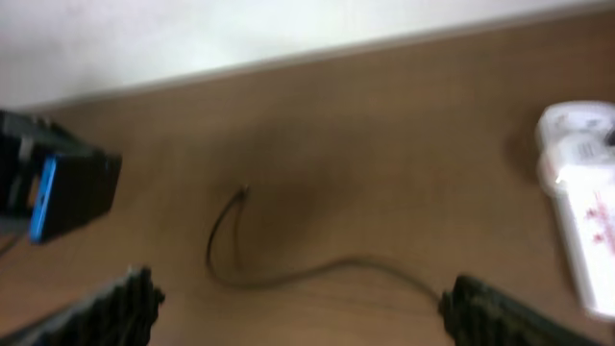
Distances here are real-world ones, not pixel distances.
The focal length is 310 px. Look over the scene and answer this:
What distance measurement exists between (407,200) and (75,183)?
33.9cm

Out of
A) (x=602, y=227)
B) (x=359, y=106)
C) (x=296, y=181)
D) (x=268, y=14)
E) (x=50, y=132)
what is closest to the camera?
(x=602, y=227)

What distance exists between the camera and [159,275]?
419mm

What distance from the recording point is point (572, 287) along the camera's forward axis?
0.901 feet

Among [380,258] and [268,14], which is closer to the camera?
[380,258]

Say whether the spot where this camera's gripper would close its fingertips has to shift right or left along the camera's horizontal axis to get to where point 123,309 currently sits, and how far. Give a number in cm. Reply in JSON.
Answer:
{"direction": "left", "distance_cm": 4.6}

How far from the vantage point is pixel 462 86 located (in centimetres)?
42.2

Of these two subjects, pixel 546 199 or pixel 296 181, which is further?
pixel 296 181

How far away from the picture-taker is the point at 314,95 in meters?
0.502

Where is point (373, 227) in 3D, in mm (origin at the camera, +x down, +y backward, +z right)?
(64, -360, 79)

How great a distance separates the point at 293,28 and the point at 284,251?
36.2 cm

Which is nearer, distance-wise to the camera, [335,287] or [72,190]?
[72,190]

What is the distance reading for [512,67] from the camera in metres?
0.412

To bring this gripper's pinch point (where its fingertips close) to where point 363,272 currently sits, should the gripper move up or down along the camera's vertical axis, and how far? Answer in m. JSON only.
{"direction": "down", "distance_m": 0.074}

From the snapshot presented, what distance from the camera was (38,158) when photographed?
1.135ft

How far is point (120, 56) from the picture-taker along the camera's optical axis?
2.021 ft

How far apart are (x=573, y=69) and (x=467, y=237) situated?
26.2cm

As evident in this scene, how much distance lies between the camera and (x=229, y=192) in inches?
17.88

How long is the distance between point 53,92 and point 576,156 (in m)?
0.981

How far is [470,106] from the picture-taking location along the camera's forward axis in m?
0.402

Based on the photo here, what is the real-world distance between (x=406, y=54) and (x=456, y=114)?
14.2cm

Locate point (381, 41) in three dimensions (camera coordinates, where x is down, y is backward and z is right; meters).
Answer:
(-0.216, -0.516, 0.127)

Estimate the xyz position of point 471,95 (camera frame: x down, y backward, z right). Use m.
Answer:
(-0.101, -0.410, 0.220)

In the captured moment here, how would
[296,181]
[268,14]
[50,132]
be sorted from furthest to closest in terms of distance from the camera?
1. [268,14]
2. [296,181]
3. [50,132]

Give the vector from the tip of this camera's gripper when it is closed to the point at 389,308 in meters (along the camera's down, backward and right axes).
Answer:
(0.103, -0.217, 0.085)

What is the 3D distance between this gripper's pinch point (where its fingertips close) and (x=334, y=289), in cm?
26.2

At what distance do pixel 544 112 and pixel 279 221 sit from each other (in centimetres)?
34.6
